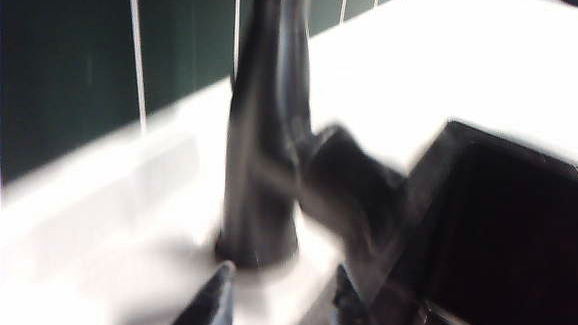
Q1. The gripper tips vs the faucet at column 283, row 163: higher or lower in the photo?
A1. Lower.

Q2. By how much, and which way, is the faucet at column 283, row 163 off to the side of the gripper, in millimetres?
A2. Left 13 mm.

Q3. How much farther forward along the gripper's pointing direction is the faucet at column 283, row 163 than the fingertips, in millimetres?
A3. 105 mm.

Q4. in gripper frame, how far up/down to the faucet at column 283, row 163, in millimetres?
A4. Down 49 mm.

